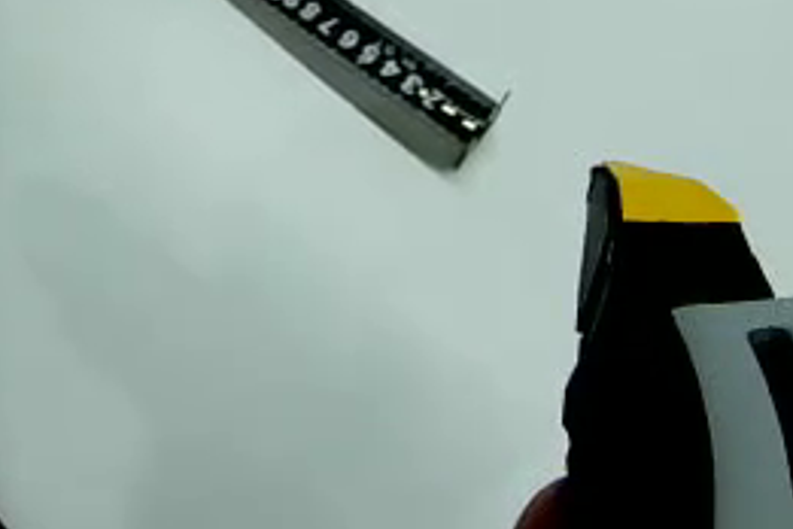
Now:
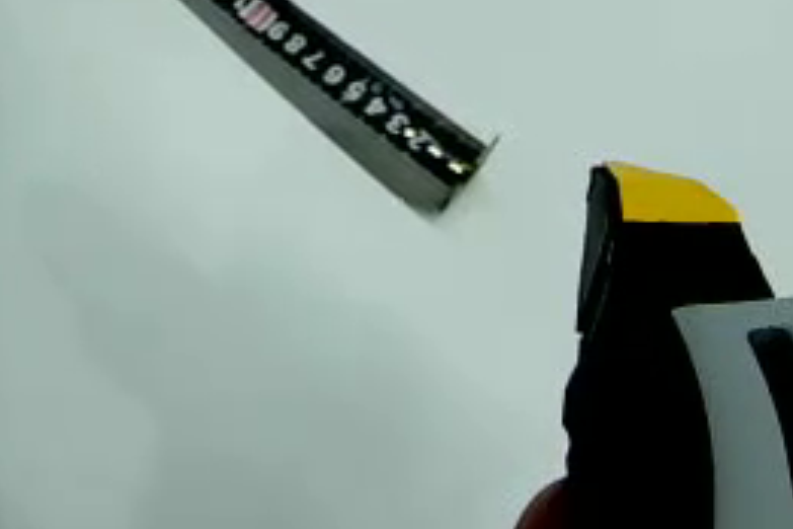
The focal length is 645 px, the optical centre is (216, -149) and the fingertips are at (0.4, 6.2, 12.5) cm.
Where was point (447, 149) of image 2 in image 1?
[460, 107]
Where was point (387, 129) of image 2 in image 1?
[402, 89]
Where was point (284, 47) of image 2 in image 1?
[299, 14]
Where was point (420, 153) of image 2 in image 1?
[434, 111]
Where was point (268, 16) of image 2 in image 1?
out of view
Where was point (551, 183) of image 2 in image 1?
[557, 140]
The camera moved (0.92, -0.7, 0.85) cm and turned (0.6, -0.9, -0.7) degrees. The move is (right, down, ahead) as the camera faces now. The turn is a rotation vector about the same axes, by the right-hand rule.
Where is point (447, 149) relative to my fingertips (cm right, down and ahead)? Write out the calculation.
In image 1: (460, 107)
Lens distortion: too large to triangulate
Depth by eye ≈ 18.5 cm
Right of the camera ≈ 7.5 cm
Down from the camera ≈ 9.7 cm
Offset = (right, down, depth) - fingertips = (7.5, 9.7, 18.5) - (0.4, 6.2, 12.5) = (7.1, 3.5, 6.0) cm
Is that point where the fingertips would close? no
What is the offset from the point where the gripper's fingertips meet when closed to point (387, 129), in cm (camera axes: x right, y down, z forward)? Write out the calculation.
In image 1: (402, 89)
Lens distortion: too large to triangulate
Depth by eye ≈ 19.7 cm
Right of the camera ≈ 5.7 cm
Down from the camera ≈ 9.3 cm
Offset = (right, down, depth) - fingertips = (5.7, 9.3, 19.7) - (0.4, 6.2, 12.5) = (5.3, 3.1, 7.2) cm
Is that point where the fingertips would close? no
